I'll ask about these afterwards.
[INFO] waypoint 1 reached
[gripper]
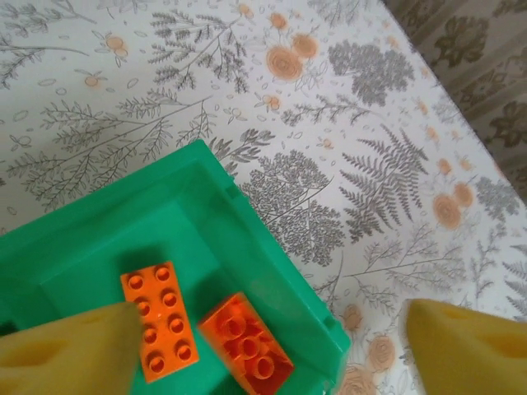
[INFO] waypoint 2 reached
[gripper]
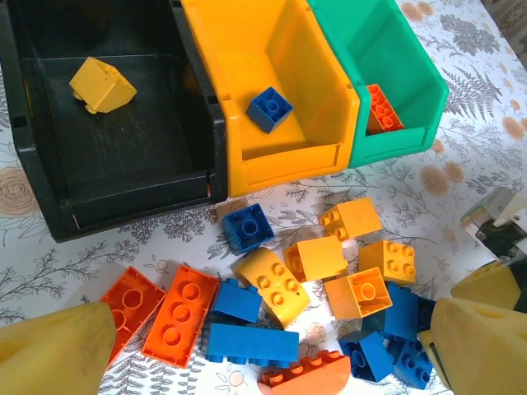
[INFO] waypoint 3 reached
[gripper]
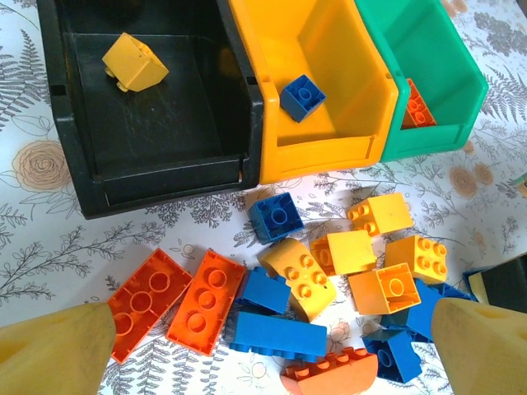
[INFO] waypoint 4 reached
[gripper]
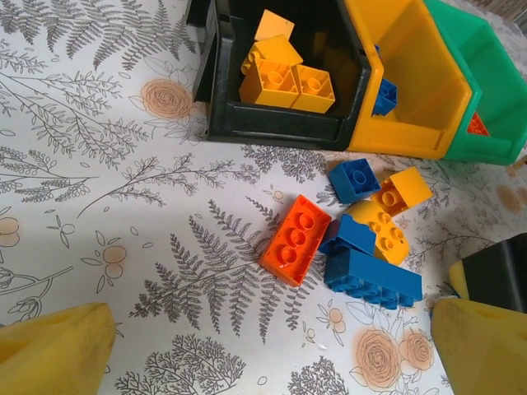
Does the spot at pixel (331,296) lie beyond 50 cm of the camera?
No

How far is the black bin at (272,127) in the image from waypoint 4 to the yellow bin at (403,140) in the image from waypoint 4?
~13.2 cm

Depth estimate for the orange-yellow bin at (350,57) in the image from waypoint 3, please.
~28.7 cm

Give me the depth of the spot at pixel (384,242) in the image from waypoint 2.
~27.5 cm

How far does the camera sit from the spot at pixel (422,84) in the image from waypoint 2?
~33.7 cm

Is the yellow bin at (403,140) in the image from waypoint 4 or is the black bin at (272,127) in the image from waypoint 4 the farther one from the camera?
The yellow bin

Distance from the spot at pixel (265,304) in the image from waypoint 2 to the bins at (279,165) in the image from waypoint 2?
~11.0 cm

